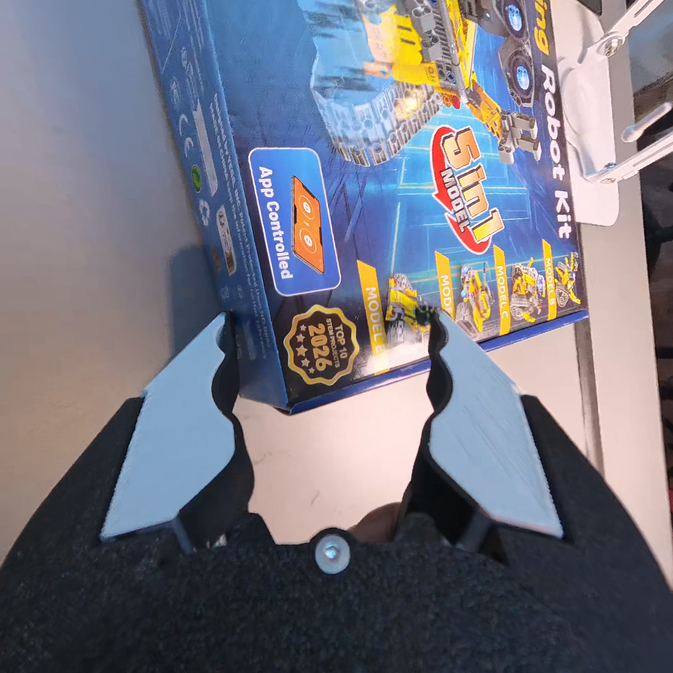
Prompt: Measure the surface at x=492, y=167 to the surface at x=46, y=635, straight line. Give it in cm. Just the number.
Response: 22.3

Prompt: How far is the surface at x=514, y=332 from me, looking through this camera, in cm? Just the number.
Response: 18.5

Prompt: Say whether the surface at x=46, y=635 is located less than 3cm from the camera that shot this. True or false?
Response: false

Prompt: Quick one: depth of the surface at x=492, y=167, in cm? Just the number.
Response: 17.5

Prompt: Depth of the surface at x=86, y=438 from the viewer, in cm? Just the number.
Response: 13.9

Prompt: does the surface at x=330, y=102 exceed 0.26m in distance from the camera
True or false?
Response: false

